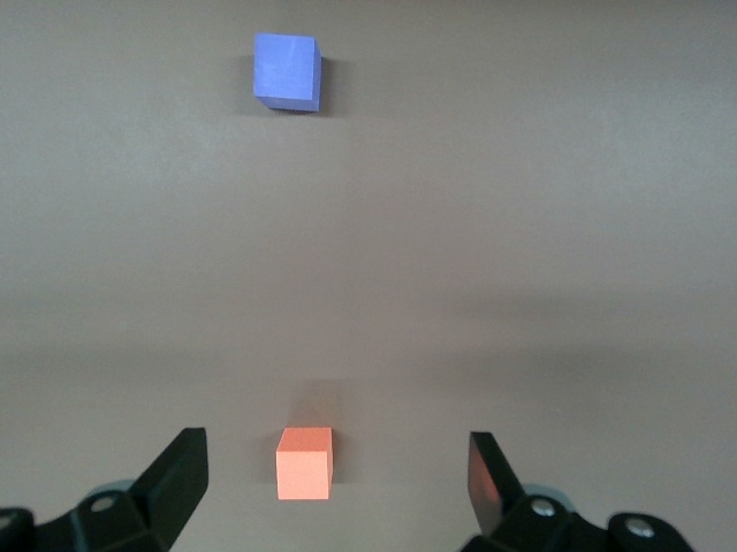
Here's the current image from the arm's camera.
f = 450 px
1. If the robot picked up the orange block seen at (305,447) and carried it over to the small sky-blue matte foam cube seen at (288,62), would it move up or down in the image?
up
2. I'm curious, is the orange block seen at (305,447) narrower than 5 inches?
Yes
